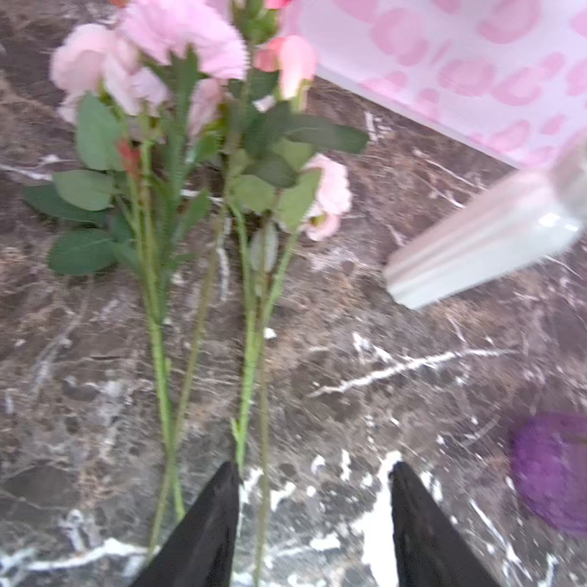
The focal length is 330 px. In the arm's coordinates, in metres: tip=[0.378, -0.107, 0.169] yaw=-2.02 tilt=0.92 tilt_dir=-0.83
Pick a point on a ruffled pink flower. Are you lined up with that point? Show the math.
Ruffled pink flower: pixel (167, 25)
Going straight down, the gripper lands at: (215, 448)
Offset right in the image ≈ -0.068 m
Offset up in the image ≈ 0.214 m
Image right, in the arm's axes = (cos(yaw), sin(yaw)) = (cos(-2.02), sin(-2.02)) = (-0.434, -0.901)
Image up, in the arm's axes = (-sin(yaw), cos(yaw)) = (0.901, -0.434)
Move = offset right · image right + offset up · image up = -0.068 · (-0.434, -0.901) + 0.214 · (0.901, -0.434) = (0.222, -0.032) m
New position = tip + move = (0.378, -0.107) + (0.222, -0.032) = (0.600, -0.139) m
Distance to move = √(0.222² + (-0.032)²) = 0.224 m
Lined up (within 0.02 m)? 0.224 ≥ 0.02, so no
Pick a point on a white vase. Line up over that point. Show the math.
White vase: pixel (522, 221)
Going straight down, the gripper lands at: (215, 448)
Offset right in the image ≈ 0.152 m
Offset up in the image ≈ 0.128 m
Image right, in the arm's axes = (cos(yaw), sin(yaw)) = (cos(-2.02), sin(-2.02)) = (-0.434, -0.901)
Image up, in the arm's axes = (-sin(yaw), cos(yaw)) = (0.901, -0.434)
Move = offset right · image right + offset up · image up = 0.152 · (-0.434, -0.901) + 0.128 · (0.901, -0.434) = (0.049, -0.193) m
New position = tip + move = (0.378, -0.107) + (0.049, -0.193) = (0.427, -0.300) m
Distance to move = √(0.049² + (-0.193)²) = 0.199 m
Lined up before moving (within 0.02 m)? 0.199 ≥ 0.02, so no
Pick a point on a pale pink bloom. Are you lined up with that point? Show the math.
Pale pink bloom: pixel (287, 54)
Going straight down, the gripper lands at: (215, 448)
Offset right in the image ≈ 0.017 m
Offset up in the image ≈ 0.286 m
Image right, in the arm's axes = (cos(yaw), sin(yaw)) = (cos(-2.02), sin(-2.02)) = (-0.434, -0.901)
Image up, in the arm's axes = (-sin(yaw), cos(yaw)) = (0.901, -0.434)
Move = offset right · image right + offset up · image up = 0.017 · (-0.434, -0.901) + 0.286 · (0.901, -0.434) = (0.250, -0.139) m
New position = tip + move = (0.378, -0.107) + (0.250, -0.139) = (0.628, -0.246) m
Distance to move = √(0.250² + (-0.139)²) = 0.286 m
Lined up (within 0.02 m)? 0.286 ≥ 0.02, so no
